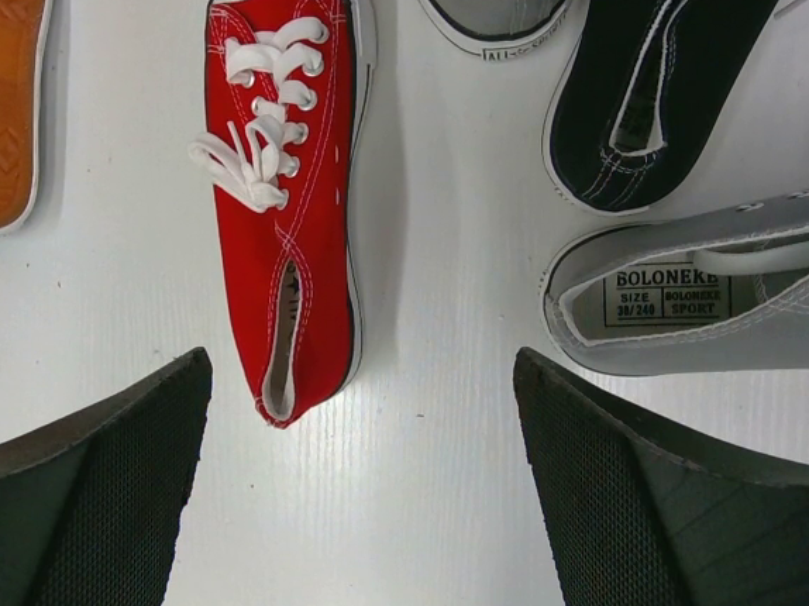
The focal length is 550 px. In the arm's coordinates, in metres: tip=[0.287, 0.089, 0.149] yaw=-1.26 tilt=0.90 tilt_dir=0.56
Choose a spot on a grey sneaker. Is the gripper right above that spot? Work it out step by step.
Grey sneaker: pixel (712, 291)
Where the gripper would land: (441, 324)
Error right in the picture ≈ 0.118 m
Error up in the picture ≈ 0.017 m
Picture right, in the arm's axes = (cos(yaw), sin(yaw)) = (cos(-1.26), sin(-1.26)) = (0.306, -0.952)
Picture up, in the arm's axes = (-sin(yaw), cos(yaw)) = (0.952, 0.306)
Move = error right * picture right + error up * picture up = 0.118 * (0.306, -0.952) + 0.017 * (0.952, 0.306) = (0.052, -0.107) m
Goal = tip + move = (0.287, 0.089) + (0.052, -0.107) = (0.339, -0.018) m
Distance to move = sqrt(0.052^2 + (-0.107)^2) = 0.119 m
Lined up (within 0.02 m)? 0.119 >= 0.02, so no
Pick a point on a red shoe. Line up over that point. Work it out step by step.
Red shoe: pixel (289, 23)
Where the gripper would land: (441, 324)
Error right in the picture ≈ -0.060 m
Error up in the picture ≈ 0.139 m
Picture right, in the arm's axes = (cos(yaw), sin(yaw)) = (cos(-1.26), sin(-1.26)) = (0.306, -0.952)
Picture up, in the arm's axes = (-sin(yaw), cos(yaw)) = (0.952, 0.306)
Move = error right * picture right + error up * picture up = -0.060 * (0.306, -0.952) + 0.139 * (0.952, 0.306) = (0.114, 0.100) m
Goal = tip + move = (0.287, 0.089) + (0.114, 0.100) = (0.401, 0.189) m
Distance to move = sqrt(0.114^2 + 0.100^2) = 0.152 m
Lined up already (within 0.02 m)? 0.152 >= 0.02, so no
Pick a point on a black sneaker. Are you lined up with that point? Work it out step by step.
Black sneaker: pixel (677, 11)
Where the gripper would land: (441, 324)
Error right in the picture ≈ 0.096 m
Error up in the picture ≈ 0.118 m
Picture right, in the arm's axes = (cos(yaw), sin(yaw)) = (cos(-1.26), sin(-1.26)) = (0.306, -0.952)
Picture up, in the arm's axes = (-sin(yaw), cos(yaw)) = (0.952, 0.306)
Move = error right * picture right + error up * picture up = 0.096 * (0.306, -0.952) + 0.118 * (0.952, 0.306) = (0.142, -0.055) m
Goal = tip + move = (0.287, 0.089) + (0.142, -0.055) = (0.429, 0.034) m
Distance to move = sqrt(0.142^2 + (-0.055)^2) = 0.152 m
Lined up (within 0.02 m)? 0.152 >= 0.02, so no
